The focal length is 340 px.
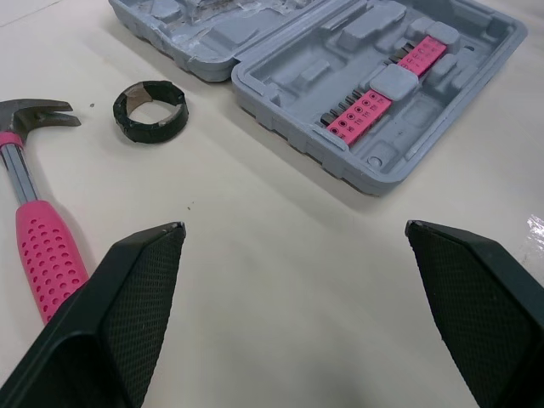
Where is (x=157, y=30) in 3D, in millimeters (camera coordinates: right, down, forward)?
(-75, -113, 215)

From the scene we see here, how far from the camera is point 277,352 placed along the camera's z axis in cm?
13.6

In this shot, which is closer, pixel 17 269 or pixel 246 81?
pixel 17 269

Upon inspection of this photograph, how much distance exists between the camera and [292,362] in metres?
0.134

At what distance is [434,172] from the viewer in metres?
0.186

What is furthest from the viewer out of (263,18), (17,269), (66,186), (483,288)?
(263,18)

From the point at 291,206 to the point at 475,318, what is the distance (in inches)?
4.29

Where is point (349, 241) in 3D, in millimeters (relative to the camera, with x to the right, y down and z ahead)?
(38, 19, 163)

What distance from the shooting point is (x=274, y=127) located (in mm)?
190

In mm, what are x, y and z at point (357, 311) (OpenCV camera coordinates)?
(37, 47, 144)

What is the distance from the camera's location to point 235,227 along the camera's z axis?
6.44 inches

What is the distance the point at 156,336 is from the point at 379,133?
162 mm

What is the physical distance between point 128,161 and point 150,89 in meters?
0.050

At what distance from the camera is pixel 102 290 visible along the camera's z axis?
2.43 inches

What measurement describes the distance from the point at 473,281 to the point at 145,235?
0.253 ft

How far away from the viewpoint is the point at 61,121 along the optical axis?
195mm

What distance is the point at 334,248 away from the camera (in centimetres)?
16.1

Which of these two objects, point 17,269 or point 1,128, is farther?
point 1,128

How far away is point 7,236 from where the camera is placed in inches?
6.29

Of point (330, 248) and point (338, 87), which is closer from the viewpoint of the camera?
point (330, 248)

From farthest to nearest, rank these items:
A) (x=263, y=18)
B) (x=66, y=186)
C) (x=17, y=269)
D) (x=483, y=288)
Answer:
(x=263, y=18), (x=66, y=186), (x=17, y=269), (x=483, y=288)

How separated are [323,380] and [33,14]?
0.315m

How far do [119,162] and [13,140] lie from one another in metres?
0.058
